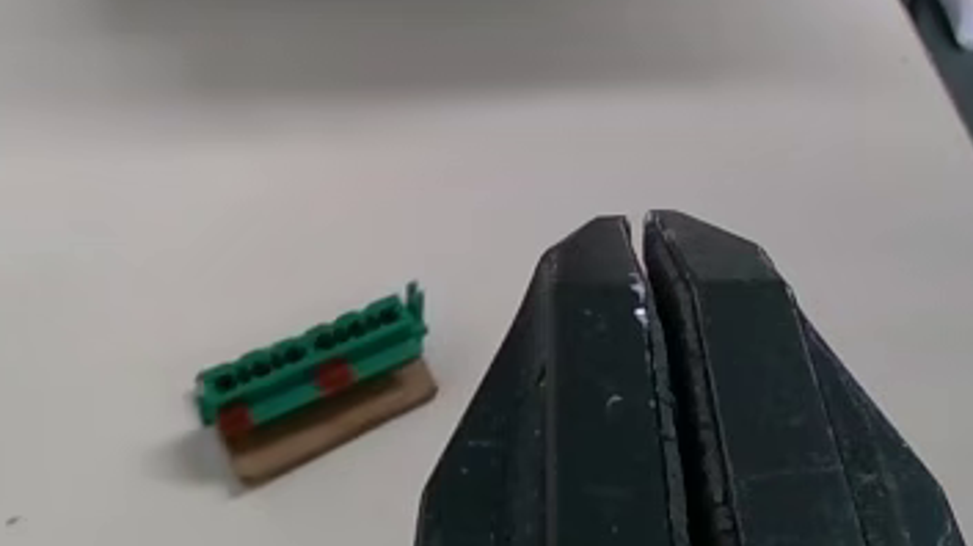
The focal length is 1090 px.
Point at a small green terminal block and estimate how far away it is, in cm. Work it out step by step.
Pixel: (373, 343)
Endpoints: (199, 412), (423, 319)
Span in pixels = √((423 − 199)² + (412 − 319)²) = 243 px
True span ≈ 4.7 cm
Distance from the camera = focal length × true span / span in pixels = 1090 × 4.7 / 243 = 21.1 cm
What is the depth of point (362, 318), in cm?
21.9
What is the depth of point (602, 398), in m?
0.069
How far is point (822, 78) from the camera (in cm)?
33.1
